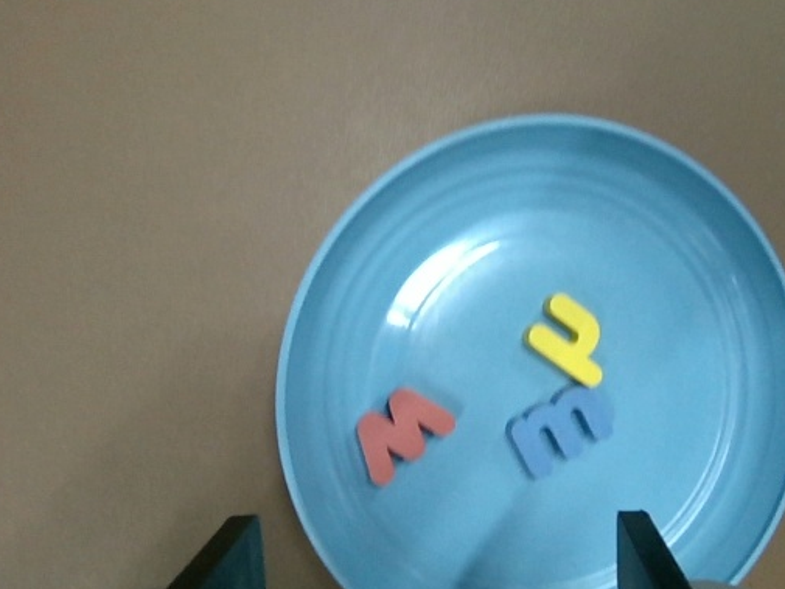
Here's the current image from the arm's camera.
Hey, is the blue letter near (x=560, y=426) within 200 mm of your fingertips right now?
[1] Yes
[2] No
[1] Yes
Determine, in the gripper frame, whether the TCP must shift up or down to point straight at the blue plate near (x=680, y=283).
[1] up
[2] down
[1] up
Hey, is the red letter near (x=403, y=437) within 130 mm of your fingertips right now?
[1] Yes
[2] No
[1] Yes
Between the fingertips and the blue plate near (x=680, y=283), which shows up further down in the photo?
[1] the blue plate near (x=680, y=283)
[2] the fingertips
[2] the fingertips
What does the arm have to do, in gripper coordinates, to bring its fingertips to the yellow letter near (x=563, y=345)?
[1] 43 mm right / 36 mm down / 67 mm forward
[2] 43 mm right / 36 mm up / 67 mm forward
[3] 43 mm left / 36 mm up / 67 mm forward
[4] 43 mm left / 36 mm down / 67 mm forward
[2] 43 mm right / 36 mm up / 67 mm forward
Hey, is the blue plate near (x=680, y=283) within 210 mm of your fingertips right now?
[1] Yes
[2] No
[1] Yes
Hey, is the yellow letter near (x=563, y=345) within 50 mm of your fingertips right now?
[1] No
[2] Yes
[1] No
